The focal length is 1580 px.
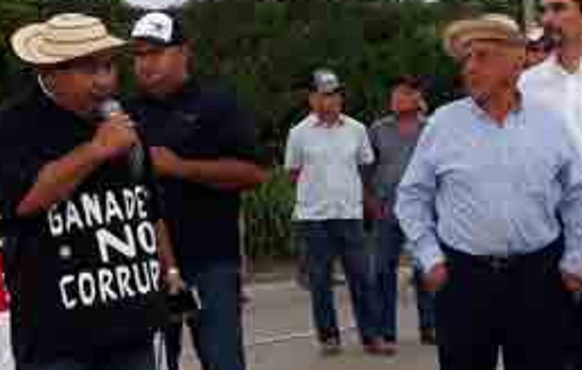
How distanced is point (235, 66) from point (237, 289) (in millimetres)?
23462

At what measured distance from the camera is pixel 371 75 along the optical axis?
103 feet

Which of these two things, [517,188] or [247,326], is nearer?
[517,188]

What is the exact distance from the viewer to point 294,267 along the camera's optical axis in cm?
2127

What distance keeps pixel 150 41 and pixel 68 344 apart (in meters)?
1.61

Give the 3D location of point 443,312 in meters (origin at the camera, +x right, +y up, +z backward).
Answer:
(0.56, -0.47, -5.84)

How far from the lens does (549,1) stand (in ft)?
21.0

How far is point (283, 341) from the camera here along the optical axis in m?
12.8

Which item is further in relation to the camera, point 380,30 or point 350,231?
point 380,30

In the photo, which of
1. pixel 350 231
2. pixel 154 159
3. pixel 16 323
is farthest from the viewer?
pixel 350 231

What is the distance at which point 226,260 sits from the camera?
6613 mm

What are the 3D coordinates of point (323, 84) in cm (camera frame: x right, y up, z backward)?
(25, 77, -1223)

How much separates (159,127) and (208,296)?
0.72 metres

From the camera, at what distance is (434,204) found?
5922 millimetres

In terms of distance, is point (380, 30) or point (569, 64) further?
point (380, 30)

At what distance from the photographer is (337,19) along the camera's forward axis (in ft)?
107

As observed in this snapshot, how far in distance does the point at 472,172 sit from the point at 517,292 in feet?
1.53

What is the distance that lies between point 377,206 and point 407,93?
903mm

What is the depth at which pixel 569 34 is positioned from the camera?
20.8ft

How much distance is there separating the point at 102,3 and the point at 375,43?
7489 millimetres

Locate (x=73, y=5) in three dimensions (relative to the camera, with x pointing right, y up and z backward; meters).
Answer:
(-5.03, 4.16, -37.49)

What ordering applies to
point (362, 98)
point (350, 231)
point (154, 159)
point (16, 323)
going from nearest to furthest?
point (16, 323) → point (154, 159) → point (350, 231) → point (362, 98)

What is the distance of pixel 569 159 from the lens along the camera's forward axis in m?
5.80
